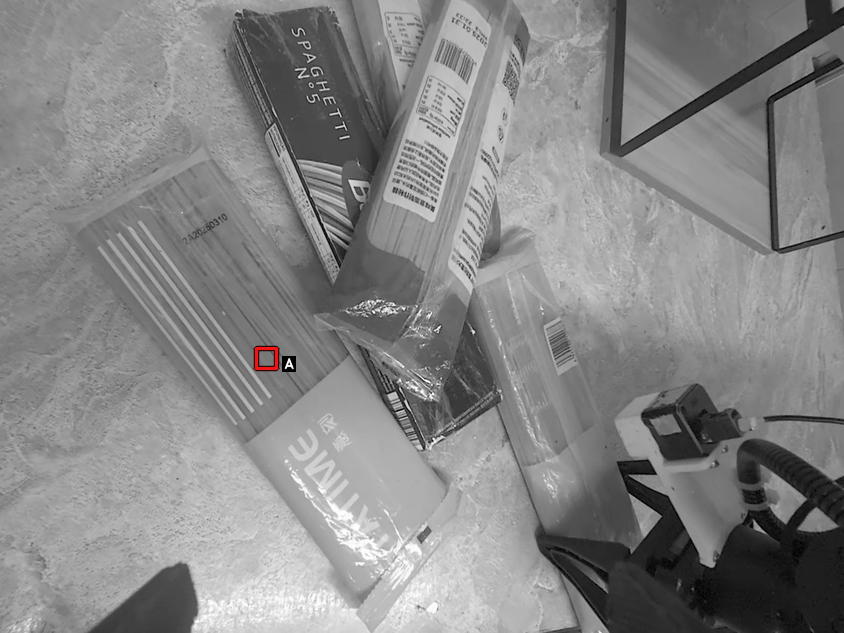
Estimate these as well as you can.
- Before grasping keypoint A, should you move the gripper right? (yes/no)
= no
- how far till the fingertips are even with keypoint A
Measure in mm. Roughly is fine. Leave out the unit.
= 146
